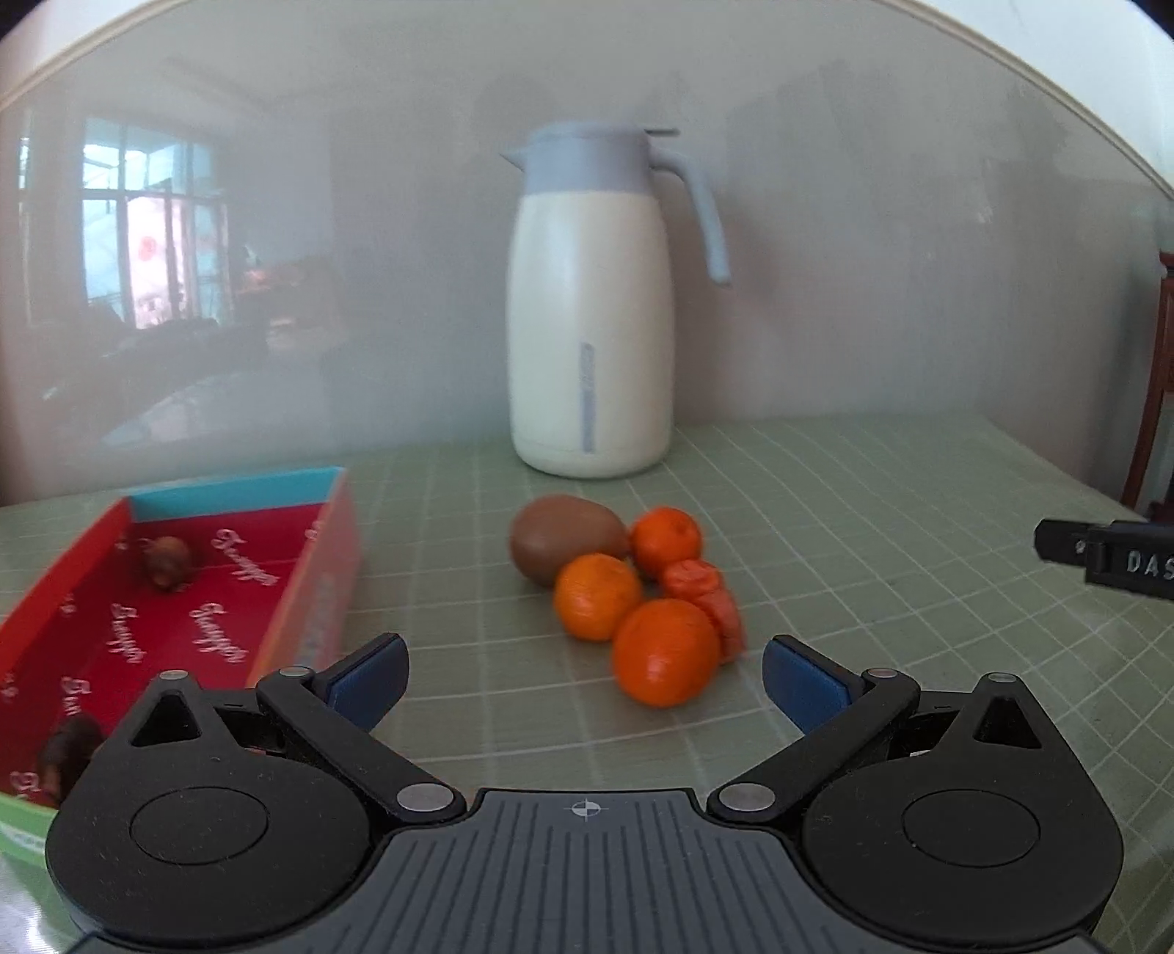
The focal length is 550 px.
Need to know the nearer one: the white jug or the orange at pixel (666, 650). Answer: orange
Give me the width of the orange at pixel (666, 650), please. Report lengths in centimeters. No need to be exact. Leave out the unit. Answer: 4
